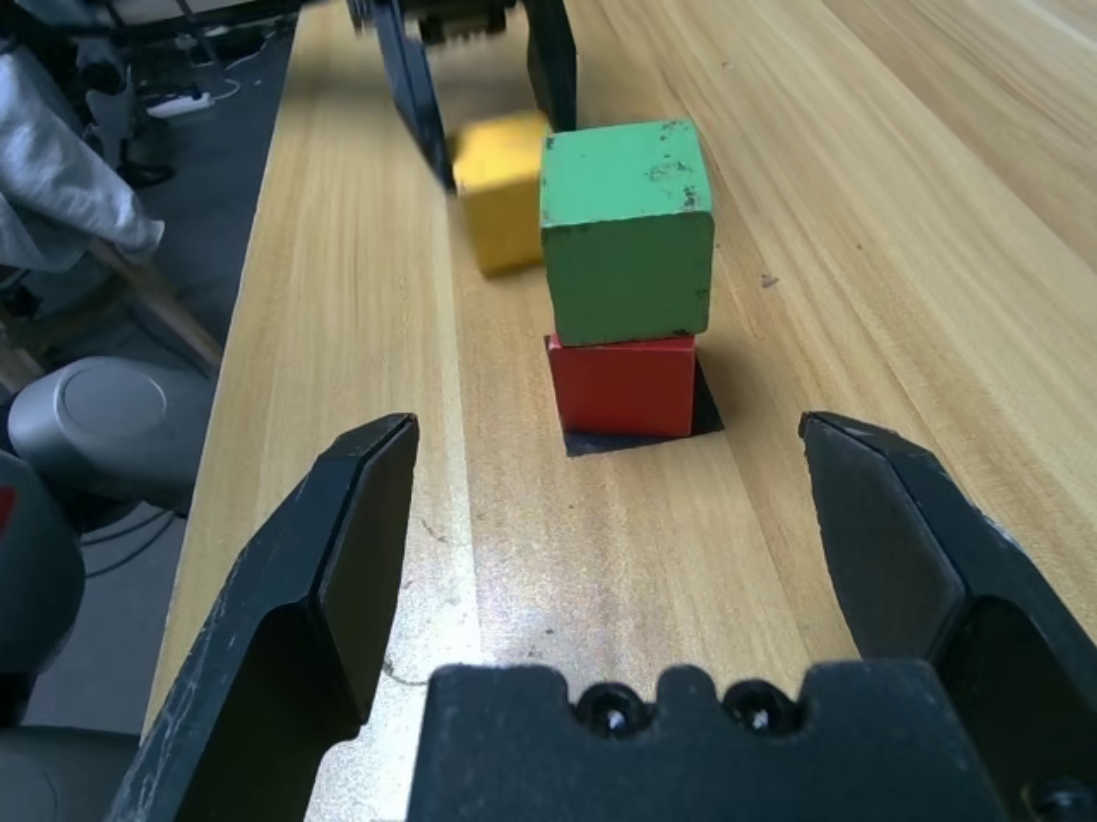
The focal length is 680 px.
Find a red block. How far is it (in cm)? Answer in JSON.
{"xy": [623, 386], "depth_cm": 19.5}
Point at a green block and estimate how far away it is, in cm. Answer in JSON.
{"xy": [626, 197], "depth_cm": 15.7}
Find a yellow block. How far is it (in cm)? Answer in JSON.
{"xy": [497, 158], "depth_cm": 24.0}
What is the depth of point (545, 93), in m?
0.256
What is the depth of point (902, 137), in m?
0.291
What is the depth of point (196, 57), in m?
2.450
